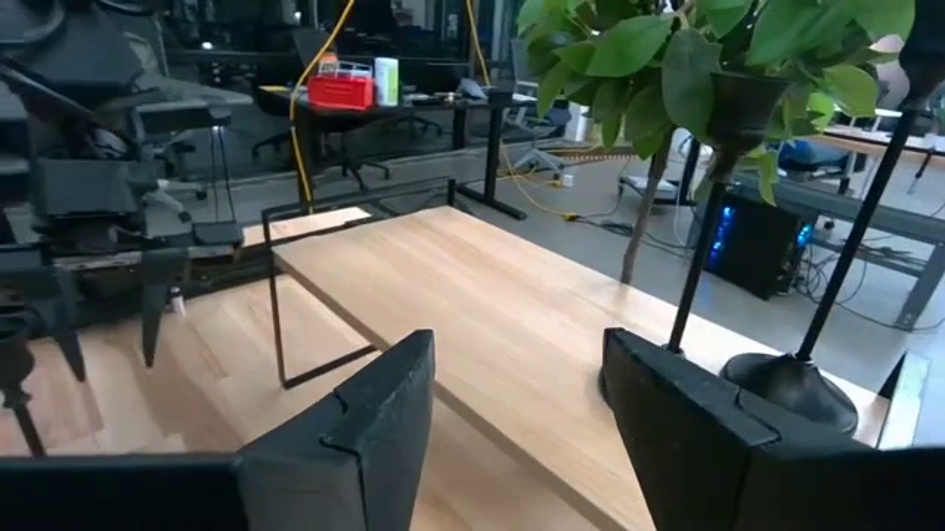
Query: Should the jaws be shifted right to match up with the stem at column 638, row 229?
Result: yes
Query: remaining gripper advance to the stem at column 638, row 229 in inches? Tell me briefly.
Result: 10.4 in in the pointing direction.
